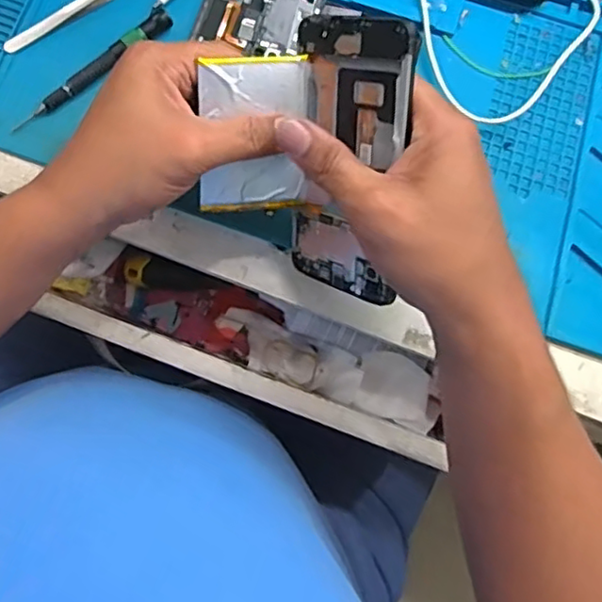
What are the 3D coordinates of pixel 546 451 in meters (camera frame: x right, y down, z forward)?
(0.107, 0.063, 0.317)

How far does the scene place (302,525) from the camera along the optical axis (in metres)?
0.37

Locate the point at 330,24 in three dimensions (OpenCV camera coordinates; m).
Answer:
(0.016, -0.148, 0.313)

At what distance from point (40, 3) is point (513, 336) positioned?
1.227 ft

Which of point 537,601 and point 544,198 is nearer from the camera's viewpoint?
point 537,601

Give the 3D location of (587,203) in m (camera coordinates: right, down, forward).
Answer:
(0.191, -0.071, 0.447)

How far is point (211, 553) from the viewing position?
28.5 centimetres

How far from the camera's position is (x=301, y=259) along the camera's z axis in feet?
1.28

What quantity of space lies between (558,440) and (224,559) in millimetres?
159

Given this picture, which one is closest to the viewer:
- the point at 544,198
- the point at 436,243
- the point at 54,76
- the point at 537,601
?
the point at 436,243

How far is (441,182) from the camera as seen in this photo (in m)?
0.30

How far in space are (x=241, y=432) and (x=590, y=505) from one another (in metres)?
0.20

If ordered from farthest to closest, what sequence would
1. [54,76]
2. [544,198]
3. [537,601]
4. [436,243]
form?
[544,198] > [54,76] > [537,601] > [436,243]

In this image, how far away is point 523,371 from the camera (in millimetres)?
306

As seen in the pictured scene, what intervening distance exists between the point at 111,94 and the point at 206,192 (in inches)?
3.16

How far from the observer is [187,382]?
0.48 metres

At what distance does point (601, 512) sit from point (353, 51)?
24.4 cm

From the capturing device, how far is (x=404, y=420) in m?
0.49

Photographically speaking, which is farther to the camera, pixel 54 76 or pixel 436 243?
pixel 54 76

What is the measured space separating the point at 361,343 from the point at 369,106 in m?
0.21

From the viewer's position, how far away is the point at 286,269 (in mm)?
415

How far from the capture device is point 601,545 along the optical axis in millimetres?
326

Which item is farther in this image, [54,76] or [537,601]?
[54,76]
